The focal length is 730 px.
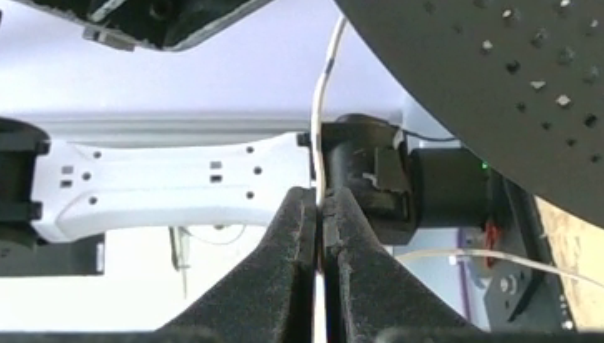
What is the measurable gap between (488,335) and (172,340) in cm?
1.5

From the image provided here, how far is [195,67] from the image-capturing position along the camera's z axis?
830 millimetres

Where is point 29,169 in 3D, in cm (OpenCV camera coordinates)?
(-19.3, -0.2, 52.0)

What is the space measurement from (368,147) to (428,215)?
0.234 feet

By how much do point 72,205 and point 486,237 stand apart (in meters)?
0.308

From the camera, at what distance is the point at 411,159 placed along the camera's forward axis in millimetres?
549

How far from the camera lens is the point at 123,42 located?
0.642 feet

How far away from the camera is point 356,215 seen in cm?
12.6

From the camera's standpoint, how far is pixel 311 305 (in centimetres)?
9.0

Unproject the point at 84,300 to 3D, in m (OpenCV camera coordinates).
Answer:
(-0.944, 0.555, 3.209)

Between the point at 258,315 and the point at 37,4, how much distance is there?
0.397ft

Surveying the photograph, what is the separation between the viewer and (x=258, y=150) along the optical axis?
52.7 cm

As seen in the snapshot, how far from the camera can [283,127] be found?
88.4 centimetres

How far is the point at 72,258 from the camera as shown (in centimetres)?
141.2

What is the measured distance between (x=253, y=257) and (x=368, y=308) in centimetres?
2.6

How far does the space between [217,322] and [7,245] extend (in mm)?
477

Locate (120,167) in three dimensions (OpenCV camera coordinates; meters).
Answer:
(-0.129, -0.004, 0.520)

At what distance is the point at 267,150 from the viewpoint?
0.527 metres
